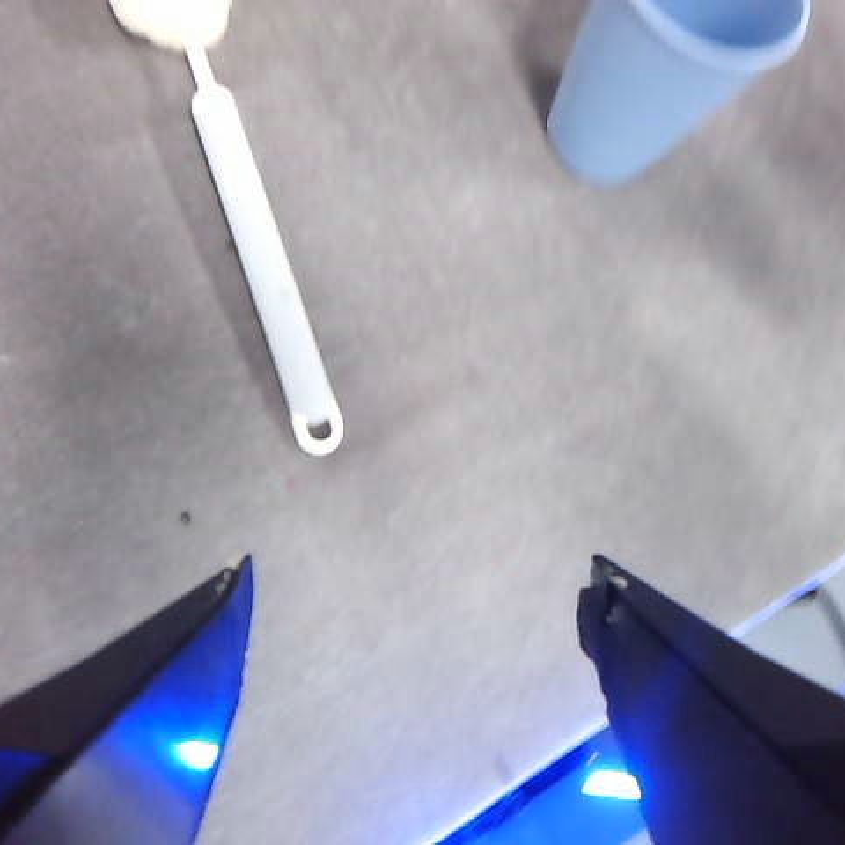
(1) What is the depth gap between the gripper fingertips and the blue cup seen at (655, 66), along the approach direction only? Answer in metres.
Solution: 0.244 m
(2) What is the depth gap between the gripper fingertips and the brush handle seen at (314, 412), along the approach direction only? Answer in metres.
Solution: 0.202 m
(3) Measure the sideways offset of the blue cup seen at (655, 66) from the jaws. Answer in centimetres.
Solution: 9.6 cm right
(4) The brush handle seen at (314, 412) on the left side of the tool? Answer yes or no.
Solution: yes
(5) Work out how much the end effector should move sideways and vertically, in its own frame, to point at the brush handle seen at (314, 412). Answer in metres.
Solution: 0.045 m left and 0.042 m down
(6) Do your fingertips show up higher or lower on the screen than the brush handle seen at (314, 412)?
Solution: lower
